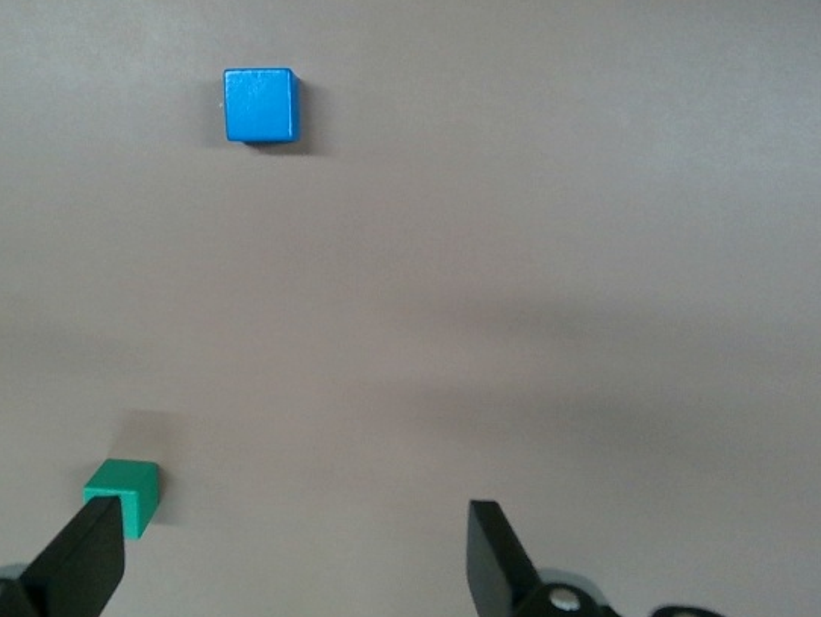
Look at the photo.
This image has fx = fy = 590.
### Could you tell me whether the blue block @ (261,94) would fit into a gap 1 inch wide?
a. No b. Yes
a

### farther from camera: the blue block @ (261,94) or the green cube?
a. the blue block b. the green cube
b

